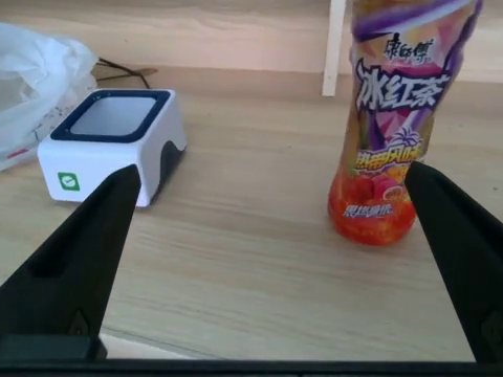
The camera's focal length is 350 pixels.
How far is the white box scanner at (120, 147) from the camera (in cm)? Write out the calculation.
Actual size ≈ 13.3 cm
Edges: (39, 146), (184, 149)
Size in pixels = √((184 - 39)² + (149 - 146)²) = 145 px
Distance from the camera = focal length · actual size / size in pixels = 350 · 13.3 / 145 = 32.1 cm
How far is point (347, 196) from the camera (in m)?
0.25
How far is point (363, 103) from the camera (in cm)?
21.0
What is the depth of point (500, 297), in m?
0.08
